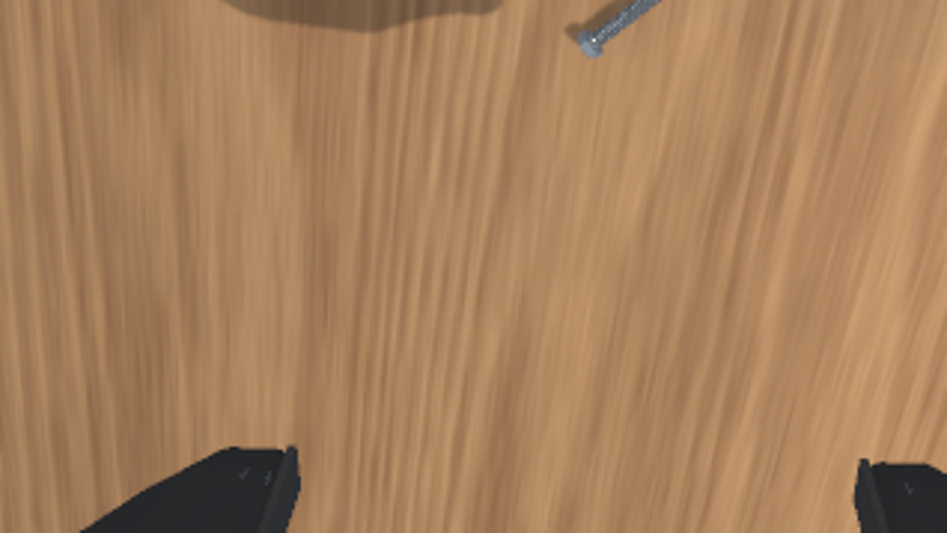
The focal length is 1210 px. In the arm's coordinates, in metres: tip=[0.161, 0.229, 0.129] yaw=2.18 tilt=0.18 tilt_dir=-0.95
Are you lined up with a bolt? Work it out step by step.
Bolt: at (635, 10)
Spot straight below the gripper: (684, 126)
Offset right in the picture ≈ -0.010 m
Offset up in the picture ≈ 0.022 m
Picture right, in the arm's axes = (cos(yaw), sin(yaw)) = (cos(2.18), sin(2.18)) = (-0.572, 0.820)
Picture up, in the arm's axes = (-sin(yaw), cos(yaw)) = (-0.820, -0.572)
Move = offset right · picture right + offset up · picture up = -0.010 · (-0.572, 0.820) + 0.022 · (-0.820, -0.572) = (-0.012, -0.021) m
Goal = tip + move = (0.161, 0.229) + (-0.012, -0.021) = (0.149, 0.208) m
Length of the move = √((-0.012)² + (-0.021)²) = 0.024 m
Lined up (within 0.02 m)? 0.024 ≥ 0.02, so no
